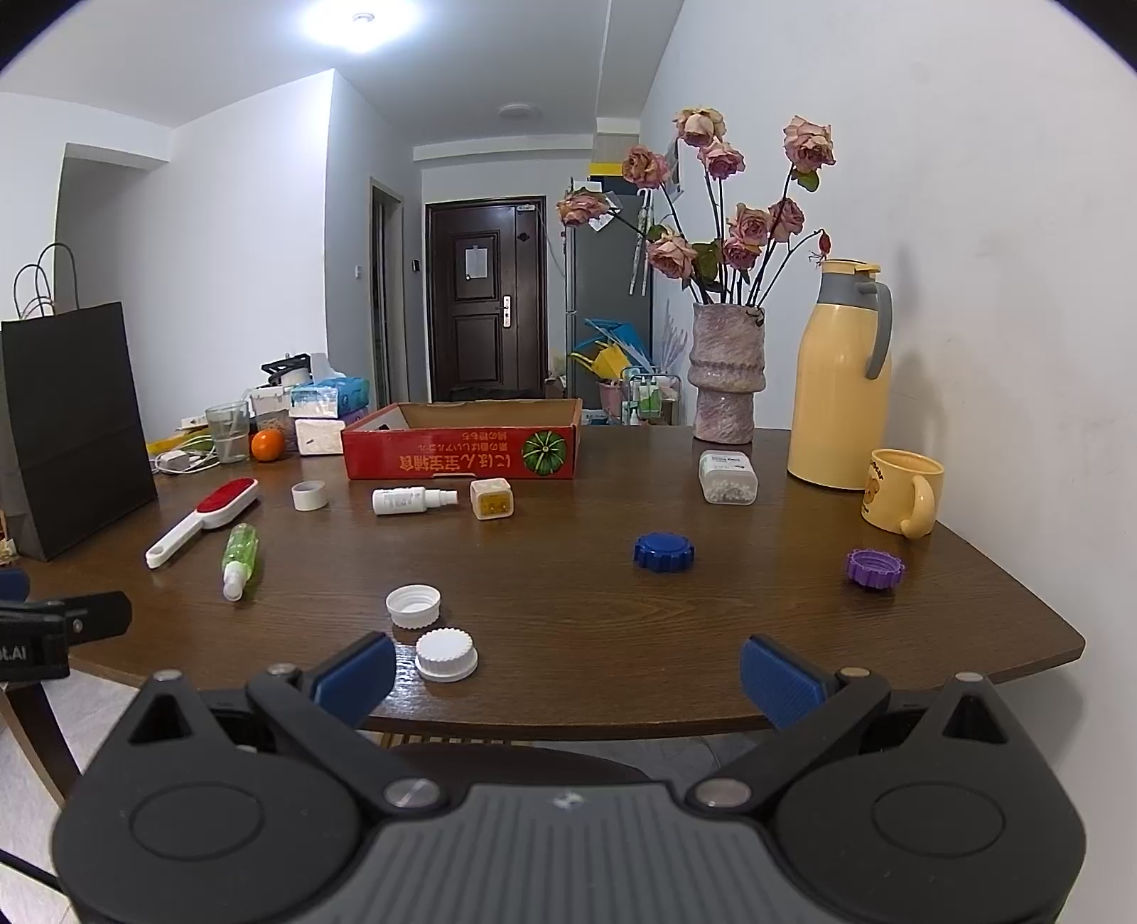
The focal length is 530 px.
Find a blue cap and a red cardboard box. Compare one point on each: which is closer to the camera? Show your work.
Blue cap: pixel (657, 550), depth ≈ 46.4 cm
Red cardboard box: pixel (463, 438), depth ≈ 68.7 cm
Compare the depths: 46.4 < 68.7
Answer: blue cap
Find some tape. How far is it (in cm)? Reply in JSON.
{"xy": [310, 495], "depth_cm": 60.3}
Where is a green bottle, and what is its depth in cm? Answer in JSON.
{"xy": [239, 559], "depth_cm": 42.2}
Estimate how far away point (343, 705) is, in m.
0.097
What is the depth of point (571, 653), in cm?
35.3
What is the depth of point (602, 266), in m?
3.170
